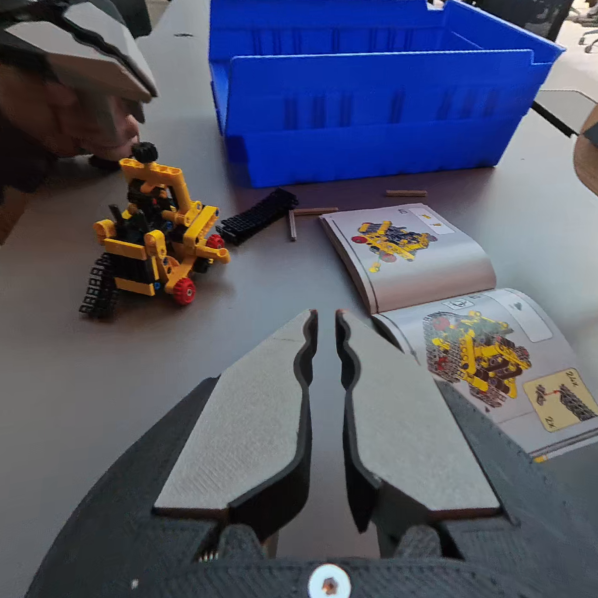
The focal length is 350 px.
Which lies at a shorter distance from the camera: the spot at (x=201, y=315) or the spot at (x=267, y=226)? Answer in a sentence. The spot at (x=201, y=315) is nearer the lens.
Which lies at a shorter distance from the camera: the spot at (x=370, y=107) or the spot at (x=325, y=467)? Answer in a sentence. The spot at (x=325, y=467) is nearer the lens.
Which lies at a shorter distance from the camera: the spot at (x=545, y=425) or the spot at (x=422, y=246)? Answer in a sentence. The spot at (x=545, y=425) is nearer the lens.
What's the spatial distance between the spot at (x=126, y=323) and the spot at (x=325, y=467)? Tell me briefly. 0.158m
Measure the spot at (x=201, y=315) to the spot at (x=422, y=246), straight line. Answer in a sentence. It's about 0.168m.
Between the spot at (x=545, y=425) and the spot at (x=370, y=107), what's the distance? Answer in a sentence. It's about 0.278m.
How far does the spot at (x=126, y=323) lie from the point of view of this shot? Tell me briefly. 0.238m from the camera.
